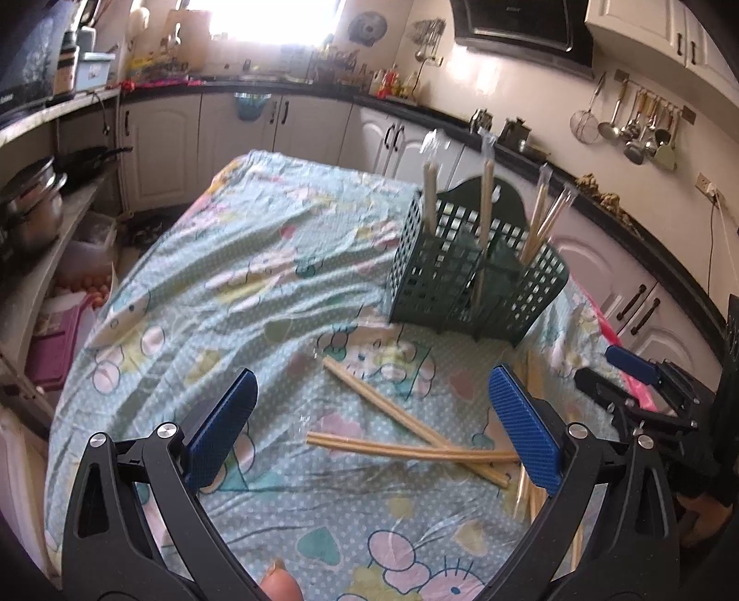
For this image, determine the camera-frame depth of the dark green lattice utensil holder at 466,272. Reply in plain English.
Looking through the camera, the dark green lattice utensil holder at 466,272 is about 252 mm away.
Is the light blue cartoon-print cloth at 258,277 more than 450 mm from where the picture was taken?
nope
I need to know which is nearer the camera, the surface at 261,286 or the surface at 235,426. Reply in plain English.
Comparing how far the surface at 261,286 and the surface at 235,426 are from the camera, the nearer is the surface at 235,426.
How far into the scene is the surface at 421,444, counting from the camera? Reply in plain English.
The scene depth at the surface at 421,444 is 198 mm.
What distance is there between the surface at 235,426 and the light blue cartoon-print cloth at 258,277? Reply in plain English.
The estimated distance from the light blue cartoon-print cloth at 258,277 to the surface at 235,426 is 225 mm.
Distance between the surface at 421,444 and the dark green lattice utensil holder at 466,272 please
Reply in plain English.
The direct distance between the surface at 421,444 and the dark green lattice utensil holder at 466,272 works out to 155 mm.
